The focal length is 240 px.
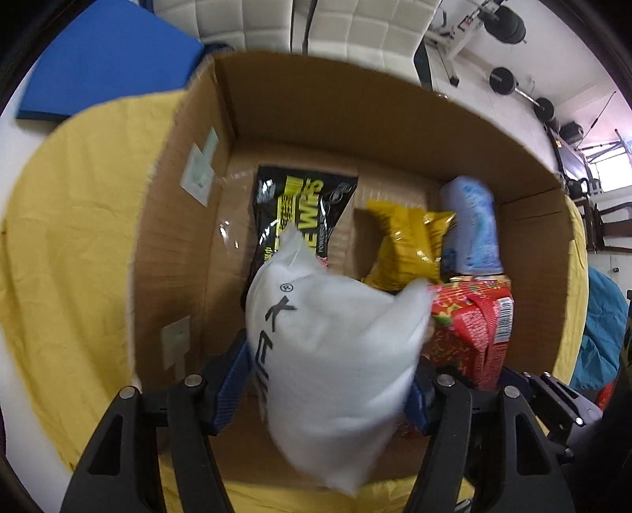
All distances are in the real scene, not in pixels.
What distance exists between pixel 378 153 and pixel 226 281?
17.3cm

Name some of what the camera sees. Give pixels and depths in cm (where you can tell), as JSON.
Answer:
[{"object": "light blue packet", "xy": [474, 224], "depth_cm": 18.1}, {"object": "puffy white bag", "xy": [336, 355], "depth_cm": 7.8}, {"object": "yellow cloth", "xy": [79, 216]}, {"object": "blue mat", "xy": [107, 59]}, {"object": "red packet", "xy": [470, 332], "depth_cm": 11.3}, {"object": "yellow packet", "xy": [407, 240], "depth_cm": 17.6}]

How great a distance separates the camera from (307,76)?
11.6 centimetres

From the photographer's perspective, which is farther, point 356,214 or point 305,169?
point 356,214

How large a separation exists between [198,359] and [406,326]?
0.567ft

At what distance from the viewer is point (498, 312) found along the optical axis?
0.384ft

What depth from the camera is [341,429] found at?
0.078m

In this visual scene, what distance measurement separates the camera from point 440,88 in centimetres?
109.1

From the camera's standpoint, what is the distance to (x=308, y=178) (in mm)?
176

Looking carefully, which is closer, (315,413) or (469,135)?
(315,413)

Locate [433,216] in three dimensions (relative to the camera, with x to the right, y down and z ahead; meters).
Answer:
(0.099, -0.042, 0.185)

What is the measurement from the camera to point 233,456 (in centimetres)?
11.5

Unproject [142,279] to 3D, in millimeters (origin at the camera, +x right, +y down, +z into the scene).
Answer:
(-85, 6, 95)

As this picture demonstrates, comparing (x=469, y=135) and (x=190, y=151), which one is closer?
(x=190, y=151)

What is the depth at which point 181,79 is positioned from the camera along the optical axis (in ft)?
1.202

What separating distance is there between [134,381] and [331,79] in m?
0.207

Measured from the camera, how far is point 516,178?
6.88 inches

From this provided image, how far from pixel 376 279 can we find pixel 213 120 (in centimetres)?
17.6
